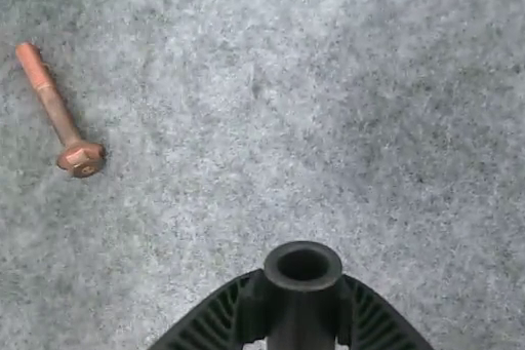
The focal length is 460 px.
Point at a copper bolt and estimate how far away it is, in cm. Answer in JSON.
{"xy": [83, 157], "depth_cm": 20.8}
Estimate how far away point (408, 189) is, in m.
0.193
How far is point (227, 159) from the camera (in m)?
0.209
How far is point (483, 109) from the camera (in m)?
0.187
